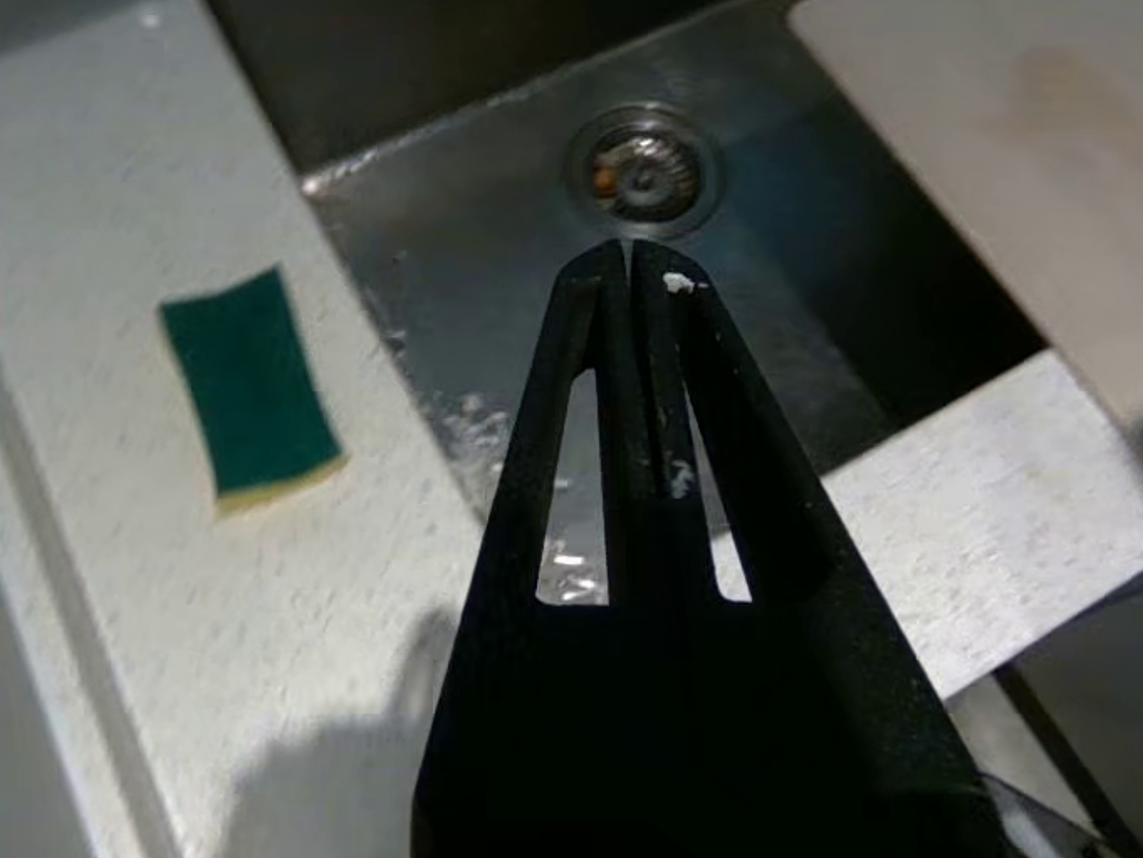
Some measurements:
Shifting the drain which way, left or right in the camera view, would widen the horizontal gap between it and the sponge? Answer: right
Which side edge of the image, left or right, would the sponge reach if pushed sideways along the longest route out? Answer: right
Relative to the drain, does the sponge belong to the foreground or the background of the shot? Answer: the foreground
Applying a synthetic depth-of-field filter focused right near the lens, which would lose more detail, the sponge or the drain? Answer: the drain
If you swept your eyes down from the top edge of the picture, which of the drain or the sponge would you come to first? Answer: the drain
